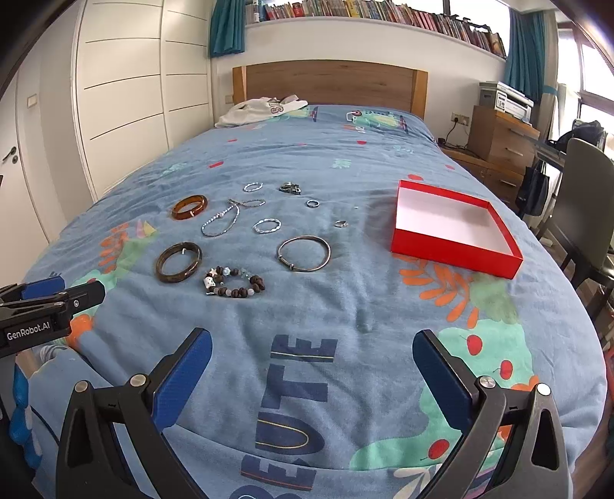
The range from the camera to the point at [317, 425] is 16.0 cm.
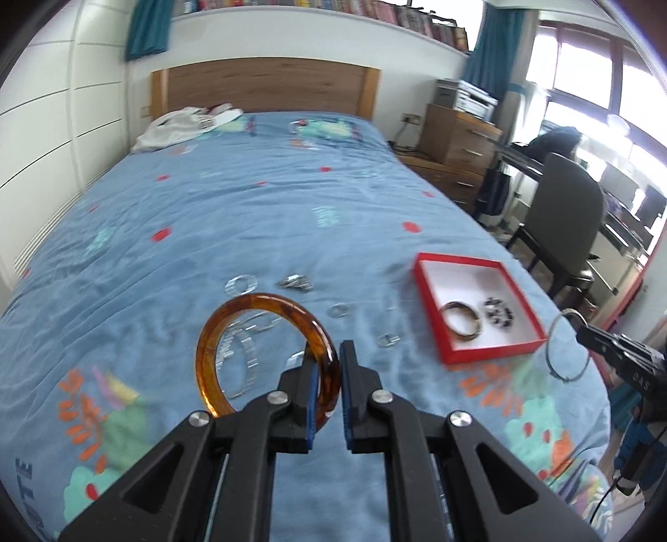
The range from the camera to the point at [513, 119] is 129.5 cm.
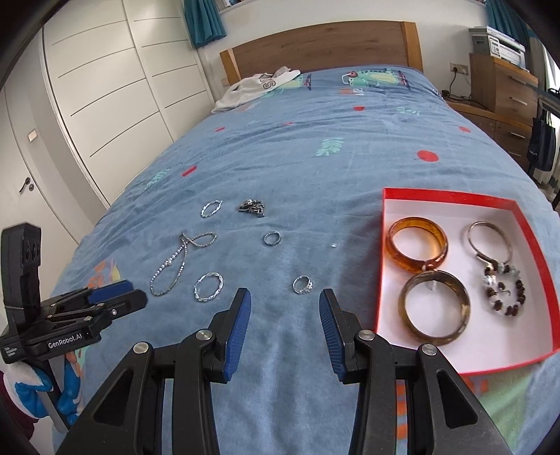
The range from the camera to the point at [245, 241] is 27.1 cm.
